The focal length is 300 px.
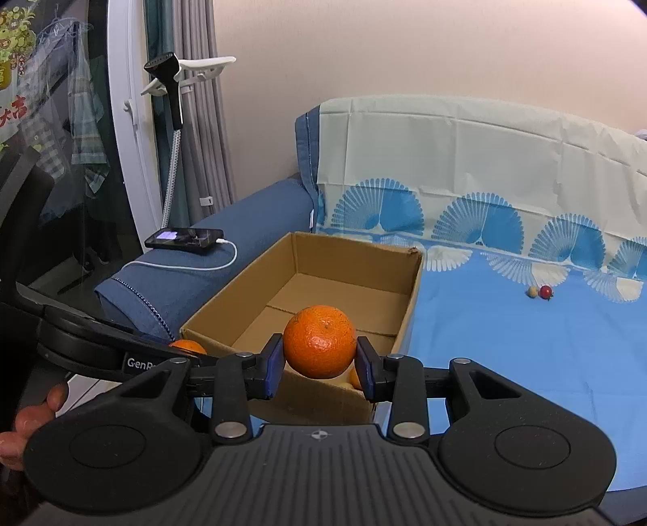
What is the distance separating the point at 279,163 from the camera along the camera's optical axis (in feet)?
3.681

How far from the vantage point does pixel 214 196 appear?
1134mm

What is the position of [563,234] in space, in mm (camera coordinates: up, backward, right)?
(102, -642, 680)

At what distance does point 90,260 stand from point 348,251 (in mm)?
1672

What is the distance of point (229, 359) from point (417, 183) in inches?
30.97

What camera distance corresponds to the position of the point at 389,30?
0.715 metres

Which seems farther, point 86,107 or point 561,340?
point 86,107

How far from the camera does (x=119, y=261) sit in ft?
4.602

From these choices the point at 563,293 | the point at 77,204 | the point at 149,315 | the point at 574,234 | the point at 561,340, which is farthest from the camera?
the point at 77,204

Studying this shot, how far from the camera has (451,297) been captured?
61.4 cm

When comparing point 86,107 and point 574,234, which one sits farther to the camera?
point 86,107

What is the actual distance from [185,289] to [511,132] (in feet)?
2.781

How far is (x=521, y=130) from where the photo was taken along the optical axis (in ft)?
2.011

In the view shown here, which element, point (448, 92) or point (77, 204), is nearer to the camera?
point (448, 92)

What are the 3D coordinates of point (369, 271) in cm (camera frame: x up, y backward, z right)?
(-0.1, -60.5, 9.8)

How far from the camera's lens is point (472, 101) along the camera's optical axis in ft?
2.138

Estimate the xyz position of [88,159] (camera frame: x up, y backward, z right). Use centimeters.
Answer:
(54.6, -108.3, -112.9)

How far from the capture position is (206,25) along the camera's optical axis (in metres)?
0.836

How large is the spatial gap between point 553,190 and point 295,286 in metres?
0.733

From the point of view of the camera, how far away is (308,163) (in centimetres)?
87.6

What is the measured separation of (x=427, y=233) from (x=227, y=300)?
22.59 inches

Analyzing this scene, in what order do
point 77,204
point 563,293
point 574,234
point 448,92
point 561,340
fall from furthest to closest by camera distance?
point 77,204, point 448,92, point 574,234, point 563,293, point 561,340

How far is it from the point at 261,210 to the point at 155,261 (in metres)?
0.310
